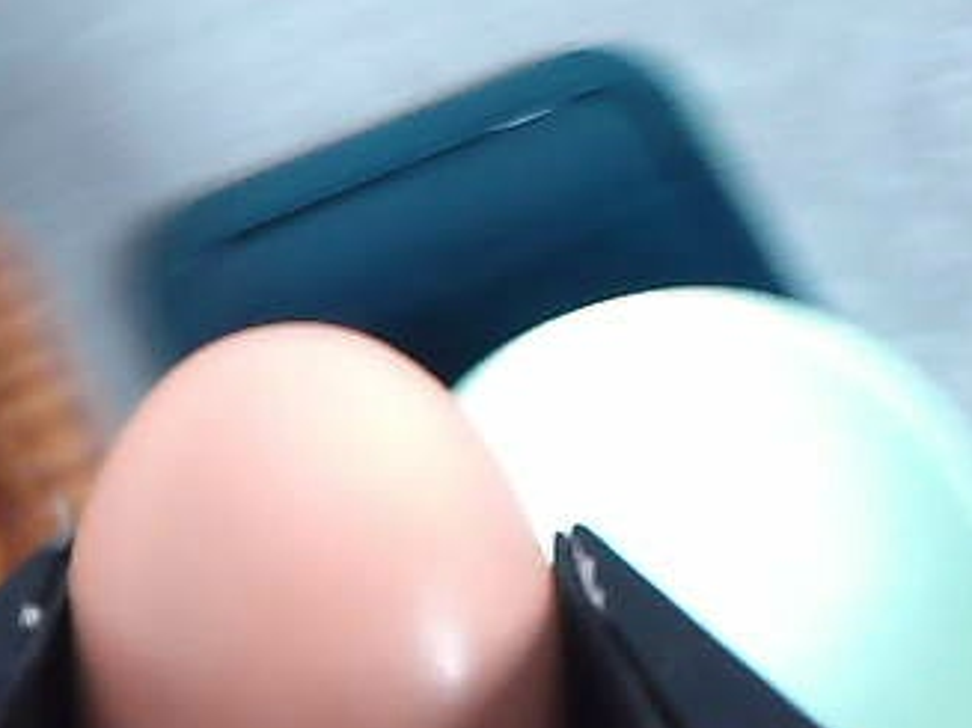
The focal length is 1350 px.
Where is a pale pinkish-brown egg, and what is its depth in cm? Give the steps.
Pixel: (316, 616)
Edges: (82, 660), (557, 636)
Apparent size = sqrt((557 - 82)^2 + (660 - 636)^2) = 476 px
Real size: about 3.8 cm
Distance from the camera = focal length * real size / apparent size = 1350 * 3.8 / 476 = 10.8 cm
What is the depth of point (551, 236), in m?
0.364
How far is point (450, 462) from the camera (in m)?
0.111
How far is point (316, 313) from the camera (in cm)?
34.5
